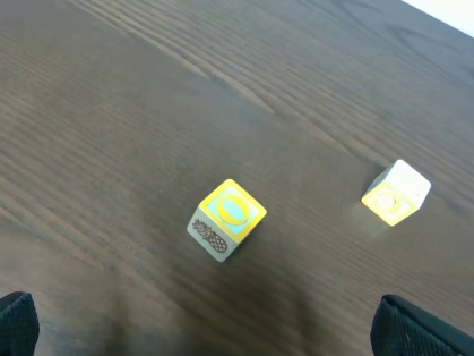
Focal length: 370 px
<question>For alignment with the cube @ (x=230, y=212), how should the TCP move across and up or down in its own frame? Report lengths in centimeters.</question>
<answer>Right: 1.6 cm, down: 2.9 cm.</answer>
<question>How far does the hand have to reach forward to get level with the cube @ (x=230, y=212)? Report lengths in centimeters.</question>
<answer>9.9 cm.</answer>
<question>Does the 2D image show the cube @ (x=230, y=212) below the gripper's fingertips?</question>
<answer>No.</answer>
